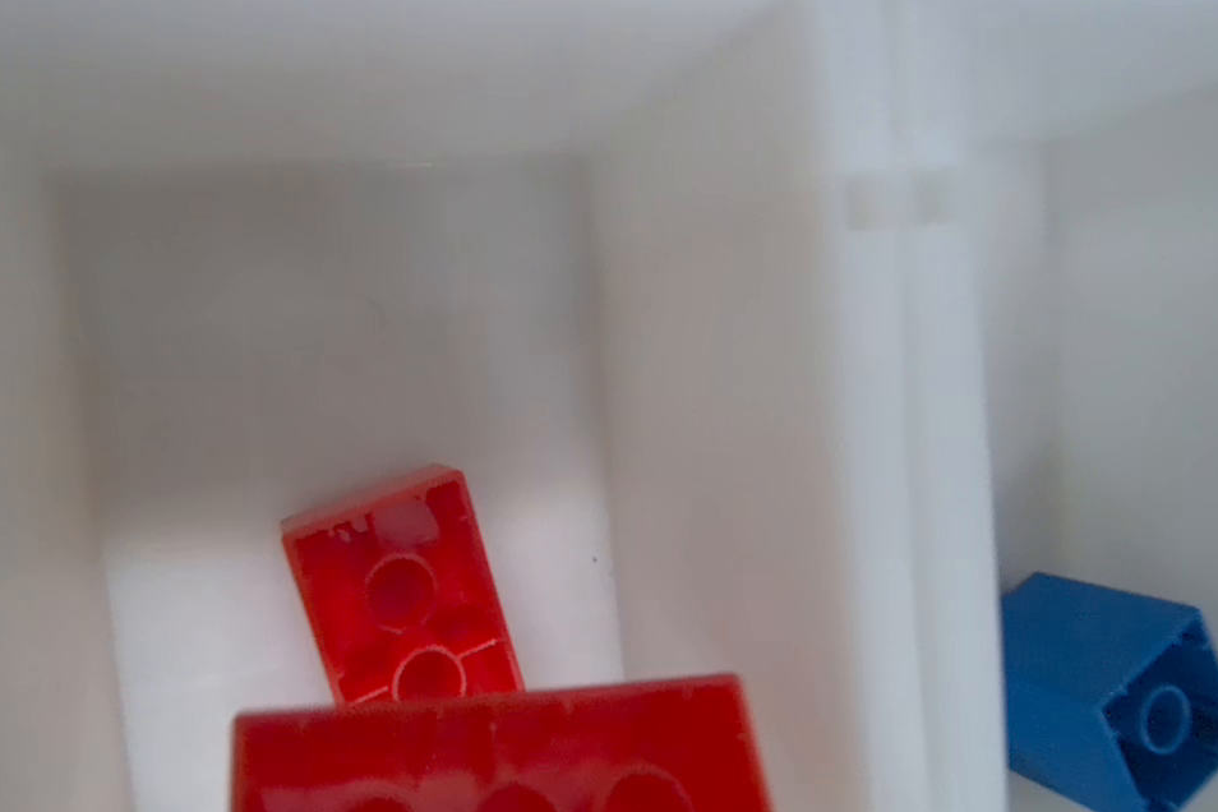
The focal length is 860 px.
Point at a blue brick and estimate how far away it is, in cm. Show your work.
Pixel: (1119, 699)
Endpoints: (1093, 810), (1141, 597)
Apparent span = √((1141 - 1093)² + (810 - 597)²) = 218 px
Actual span ≈ 4.3 cm
Depth = focal length · actual span / apparent span = 860 · 4.3 / 218 = 17.0 cm
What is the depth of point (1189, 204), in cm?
19.1
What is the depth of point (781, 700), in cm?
12.6
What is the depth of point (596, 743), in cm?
9.7
